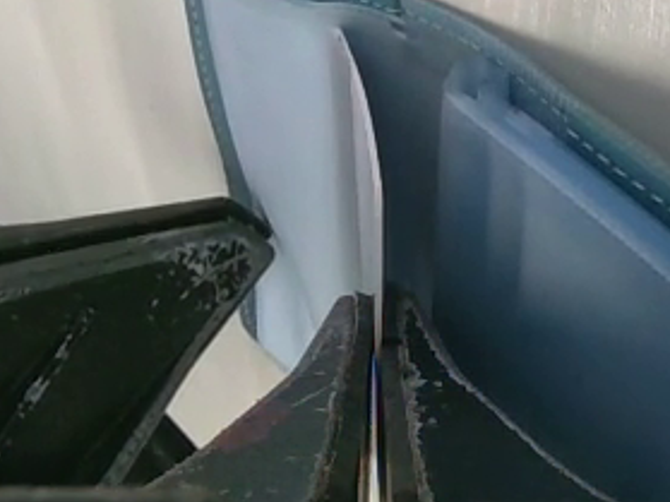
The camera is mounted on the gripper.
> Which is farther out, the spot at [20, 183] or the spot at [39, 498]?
The spot at [20, 183]
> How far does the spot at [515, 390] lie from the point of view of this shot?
~5.2 inches
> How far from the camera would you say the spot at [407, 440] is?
~3.5 inches
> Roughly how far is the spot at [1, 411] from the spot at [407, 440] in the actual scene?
~4.6 inches
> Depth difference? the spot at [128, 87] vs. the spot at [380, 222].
~3.8 inches
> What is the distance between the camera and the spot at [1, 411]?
~7.2 inches
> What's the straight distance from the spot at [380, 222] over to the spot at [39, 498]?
~4.7 inches
